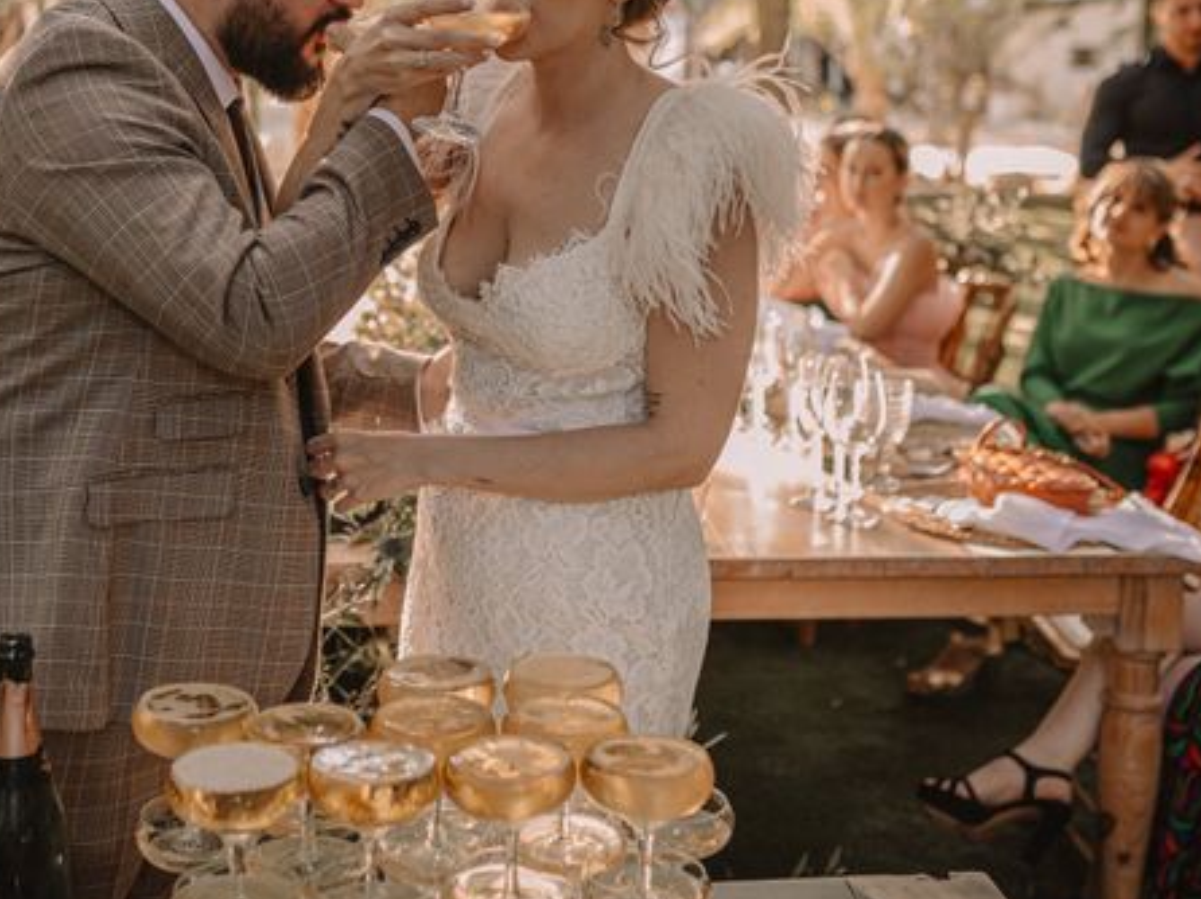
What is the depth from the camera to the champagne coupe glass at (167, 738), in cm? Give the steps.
Opposite edges: (210, 683), (156, 868)
Real size across the view ~ 17.0 cm
Apparent size = sqrt((210 - 156)**2 + (868 - 683)**2) = 193 px
Focal length ~ 1640 px
Depth = focal length * real size / apparent size = 1640 * 17.0 / 193 = 144.5 cm
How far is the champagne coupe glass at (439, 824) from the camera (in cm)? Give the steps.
Opposite edges: (443, 694), (409, 879)
Real size across the view ~ 16.6 cm
Apparent size = sqrt((443 - 409)**2 + (879 - 694)**2) = 188 px
Depth = focal length * real size / apparent size = 1640 * 16.6 / 188 = 144.8 cm
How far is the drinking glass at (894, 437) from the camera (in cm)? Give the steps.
Opposite edges: (898, 372), (891, 486)
Real size across the view ~ 24.6 cm
Apparent size = sqrt((898 - 891)**2 + (486 - 372)**2) = 114 px
Depth = focal length * real size / apparent size = 1640 * 24.6 / 114 = 353.9 cm
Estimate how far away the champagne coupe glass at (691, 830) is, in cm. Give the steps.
Opposite edges: (661, 852), (730, 801)
Real size across the view ~ 7.7 cm
Apparent size = sqrt((730 - 661)**2 + (852 - 801)**2) = 86 px
Depth = focal length * real size / apparent size = 1640 * 7.7 / 86 = 146.8 cm
